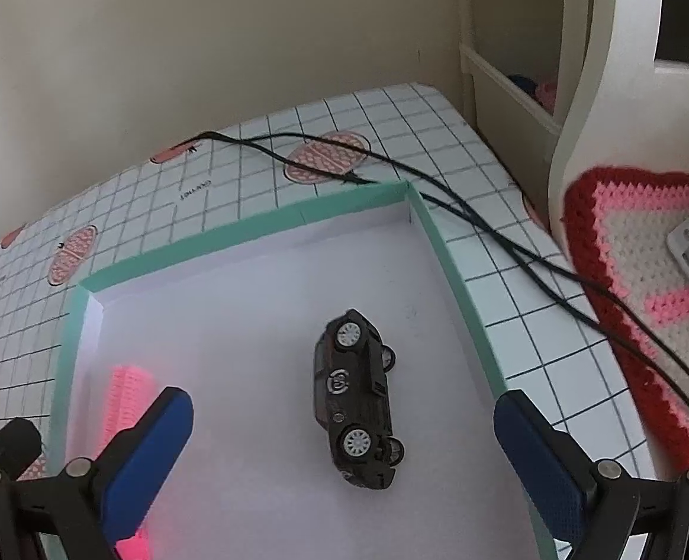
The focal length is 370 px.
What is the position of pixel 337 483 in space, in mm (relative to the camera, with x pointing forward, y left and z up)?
(139, 3, -87)

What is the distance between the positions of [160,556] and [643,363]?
268 millimetres

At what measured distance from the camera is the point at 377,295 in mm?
190

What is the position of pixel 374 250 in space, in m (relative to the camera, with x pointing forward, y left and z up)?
(0.206, -0.017, 0.017)

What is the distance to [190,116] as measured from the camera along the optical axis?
1.296 feet

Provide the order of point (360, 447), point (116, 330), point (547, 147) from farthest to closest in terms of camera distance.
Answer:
1. point (547, 147)
2. point (116, 330)
3. point (360, 447)

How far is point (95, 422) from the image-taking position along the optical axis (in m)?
0.171

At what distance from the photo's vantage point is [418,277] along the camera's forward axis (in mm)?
191

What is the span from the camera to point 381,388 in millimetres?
135

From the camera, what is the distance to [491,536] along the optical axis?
0.113 metres

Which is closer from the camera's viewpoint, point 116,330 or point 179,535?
point 179,535

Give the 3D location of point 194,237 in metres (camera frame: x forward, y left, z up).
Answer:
(0.204, 0.089, 0.026)

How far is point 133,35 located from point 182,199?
232 mm

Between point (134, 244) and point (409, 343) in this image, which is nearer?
point (409, 343)

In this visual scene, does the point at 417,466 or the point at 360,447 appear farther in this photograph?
the point at 417,466

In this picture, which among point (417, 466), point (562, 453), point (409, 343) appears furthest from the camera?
point (409, 343)

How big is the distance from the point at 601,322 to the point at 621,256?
5.5 cm

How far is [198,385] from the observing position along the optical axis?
17.7 cm

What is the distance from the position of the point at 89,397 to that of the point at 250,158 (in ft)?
0.744

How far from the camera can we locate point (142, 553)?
11.9cm

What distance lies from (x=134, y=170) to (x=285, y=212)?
0.245 m

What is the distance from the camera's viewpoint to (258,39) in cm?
33.7

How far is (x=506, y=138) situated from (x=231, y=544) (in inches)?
16.27
